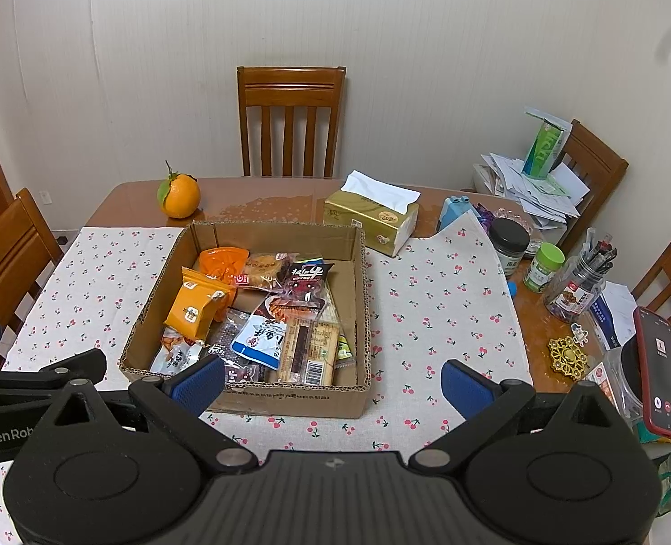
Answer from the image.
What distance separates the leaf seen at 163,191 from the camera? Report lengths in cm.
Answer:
53.2 cm.
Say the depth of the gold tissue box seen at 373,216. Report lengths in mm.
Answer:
511 mm.
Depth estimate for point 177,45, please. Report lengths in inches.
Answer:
37.6 in.
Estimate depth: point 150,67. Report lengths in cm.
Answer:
99.8 cm.
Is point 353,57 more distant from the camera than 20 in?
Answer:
Yes.
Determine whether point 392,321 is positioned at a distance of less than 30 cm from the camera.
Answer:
No.
